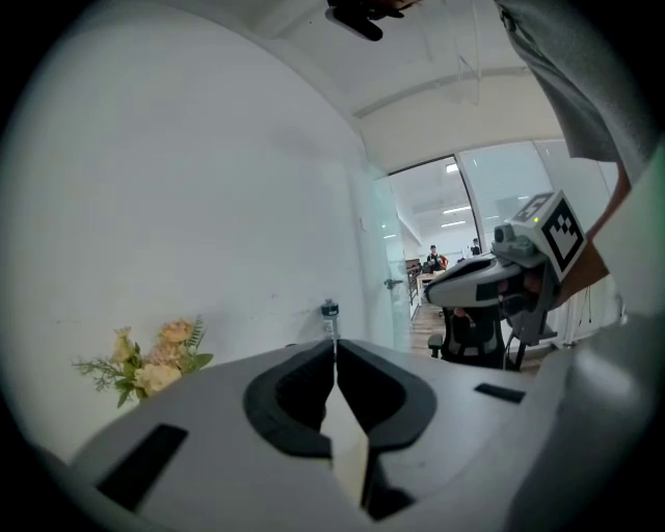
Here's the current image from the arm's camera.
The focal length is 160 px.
Operator: What's the distance to the point at <307, 205> from the camera position? No need to be exact.
Robot: 64 cm
Operator: How far is the point at <377, 267> located from the point at <307, 205>? No need to be exact.
Robot: 76 cm
Operator: Out of the point at <232, 148> and the point at <377, 267>, which one is the farther away?
Robot: the point at <377, 267>
Operator: Please compute the straight-line distance between the point at <276, 220> and the point at <232, 148>. No need to be exact.
Robot: 29 cm
Operator: Let me know the depth of the point at <276, 220>. No need to be exact.
Robot: 51 cm
